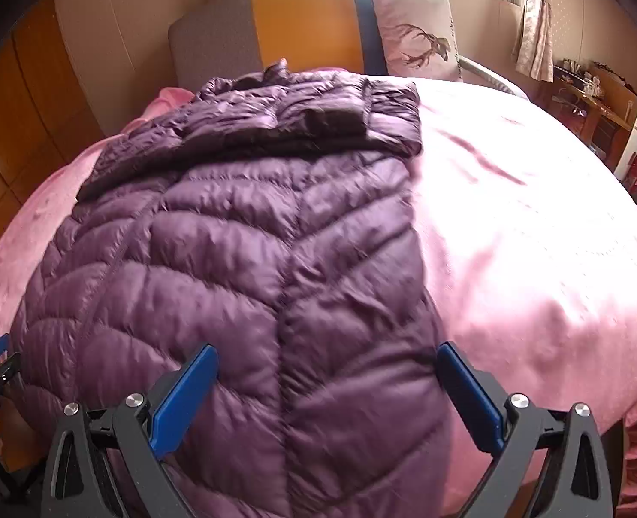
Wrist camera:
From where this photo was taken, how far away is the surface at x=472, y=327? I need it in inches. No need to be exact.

Roughly 4 inches

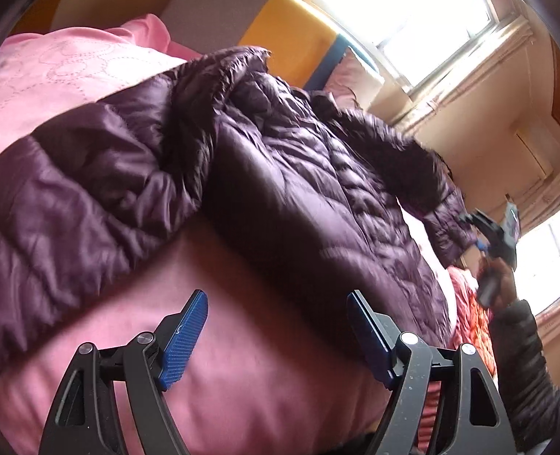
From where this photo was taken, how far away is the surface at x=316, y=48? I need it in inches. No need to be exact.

Roughly 32 inches

